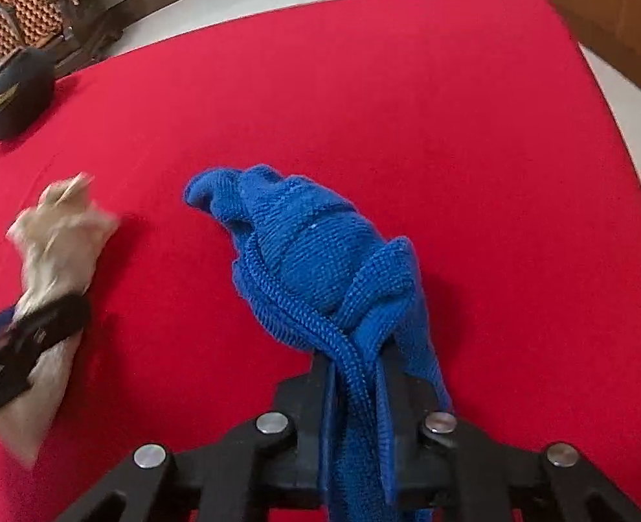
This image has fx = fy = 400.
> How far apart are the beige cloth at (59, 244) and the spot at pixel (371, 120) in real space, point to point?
177 mm.
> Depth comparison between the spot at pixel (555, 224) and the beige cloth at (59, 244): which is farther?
The beige cloth at (59, 244).
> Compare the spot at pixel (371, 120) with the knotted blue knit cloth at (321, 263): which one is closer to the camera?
The knotted blue knit cloth at (321, 263).
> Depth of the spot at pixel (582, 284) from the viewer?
125 mm.
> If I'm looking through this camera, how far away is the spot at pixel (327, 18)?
297 mm.
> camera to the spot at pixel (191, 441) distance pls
135 mm.
